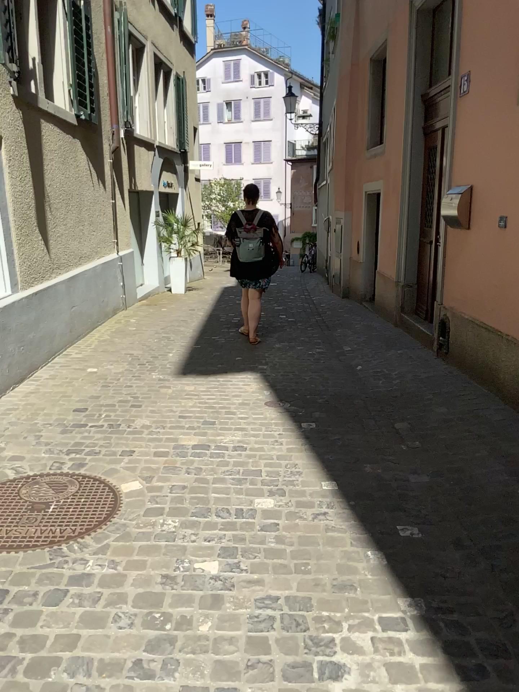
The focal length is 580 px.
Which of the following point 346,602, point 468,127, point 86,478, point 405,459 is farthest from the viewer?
point 468,127

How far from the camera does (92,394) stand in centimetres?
411

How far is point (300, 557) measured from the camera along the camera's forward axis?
2230mm

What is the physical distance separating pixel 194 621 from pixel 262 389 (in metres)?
2.61

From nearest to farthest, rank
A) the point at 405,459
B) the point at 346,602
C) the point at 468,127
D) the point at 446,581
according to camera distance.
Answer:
the point at 346,602 < the point at 446,581 < the point at 405,459 < the point at 468,127

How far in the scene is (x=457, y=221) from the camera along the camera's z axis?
4668 millimetres

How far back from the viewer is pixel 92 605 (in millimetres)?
1919

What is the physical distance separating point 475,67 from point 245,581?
159 inches

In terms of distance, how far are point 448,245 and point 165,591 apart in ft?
12.6

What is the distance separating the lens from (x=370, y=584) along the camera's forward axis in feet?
6.81

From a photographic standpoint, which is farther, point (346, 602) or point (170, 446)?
point (170, 446)

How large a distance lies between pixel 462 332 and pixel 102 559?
3.40m

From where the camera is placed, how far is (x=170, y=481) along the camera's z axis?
2.84m

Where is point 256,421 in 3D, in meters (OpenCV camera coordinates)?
(-0.02, 0.50, 3.70)

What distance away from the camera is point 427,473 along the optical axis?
2.96 m

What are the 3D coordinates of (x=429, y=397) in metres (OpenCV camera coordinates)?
(1.21, 0.38, 4.14)

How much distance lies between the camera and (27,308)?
4.38 m

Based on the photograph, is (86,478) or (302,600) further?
(86,478)

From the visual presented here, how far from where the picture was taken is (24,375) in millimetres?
4348

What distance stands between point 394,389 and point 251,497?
80.3 inches

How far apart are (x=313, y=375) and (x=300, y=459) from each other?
1739 mm

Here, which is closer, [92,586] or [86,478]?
[92,586]

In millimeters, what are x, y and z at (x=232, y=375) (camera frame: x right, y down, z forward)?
(-231, 261, 4727)
